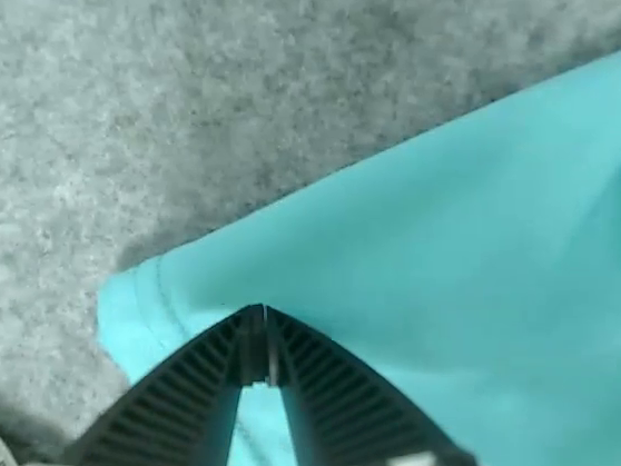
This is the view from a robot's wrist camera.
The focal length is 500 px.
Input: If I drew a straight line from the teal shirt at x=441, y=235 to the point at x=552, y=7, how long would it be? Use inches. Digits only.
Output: 2.2
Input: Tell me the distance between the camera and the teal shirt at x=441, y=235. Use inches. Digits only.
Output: 4.8
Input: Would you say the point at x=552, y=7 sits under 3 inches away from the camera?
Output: no
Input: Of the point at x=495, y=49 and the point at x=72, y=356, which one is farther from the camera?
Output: point at x=72, y=356
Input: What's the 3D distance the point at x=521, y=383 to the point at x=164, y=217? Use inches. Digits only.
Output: 4.0
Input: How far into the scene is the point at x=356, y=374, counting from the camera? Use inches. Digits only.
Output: 4.0
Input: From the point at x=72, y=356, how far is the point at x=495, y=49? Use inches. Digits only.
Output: 5.4
